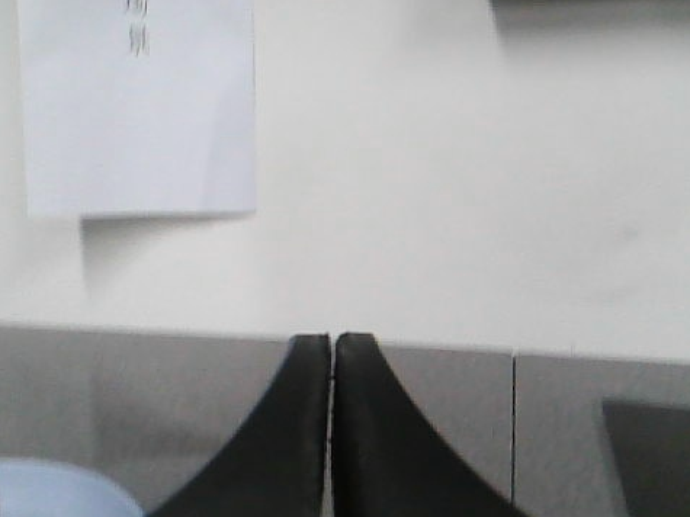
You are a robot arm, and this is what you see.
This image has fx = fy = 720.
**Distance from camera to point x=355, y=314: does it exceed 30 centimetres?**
Yes

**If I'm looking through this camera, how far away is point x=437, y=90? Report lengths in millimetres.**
588 millimetres

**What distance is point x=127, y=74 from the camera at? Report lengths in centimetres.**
62 centimetres

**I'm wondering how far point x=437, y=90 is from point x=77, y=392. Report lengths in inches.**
14 inches

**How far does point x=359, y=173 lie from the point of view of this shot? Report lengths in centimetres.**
62 centimetres

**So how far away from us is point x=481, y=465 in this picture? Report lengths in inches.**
17 inches

